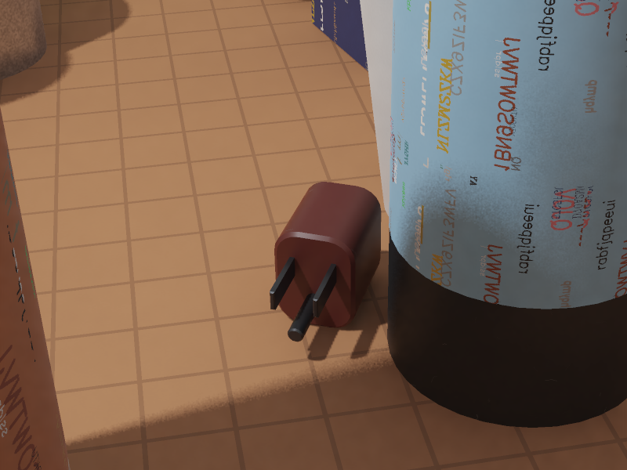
[request] Depth check: is the charger at (327, 257) in front of the spot at (513, 188) from the camera's point of view? (Y/N)
[reply] N
[request] When you look at this picture and think about how far things are from the camera, which would you say is nearer, the spot at (382, 251) or the spot at (310, 58)?
[reply] spot at (382, 251)
[request] How far off is the spot at (76, 58) from whoever took this picture? (Unit: centimetres) Just the number.
[reply] 50.9
[request] Let me know the depth of the spot at (480, 342). (Unit: centimetres) Just the number.
[reply] 29.2
[request] I need to know: is the spot at (507, 419) over 68 cm from the camera? (Y/N)
[reply] N
[request] Can you tell how far the spot at (343, 23) is from the camera? (Unit: centimetres) Just the number.
[reply] 50.0
[request] What is the true 3D distance from the spot at (343, 23) to the charger at (327, 257)? (Unit: centimetres) Just the number.
[reply] 20.1
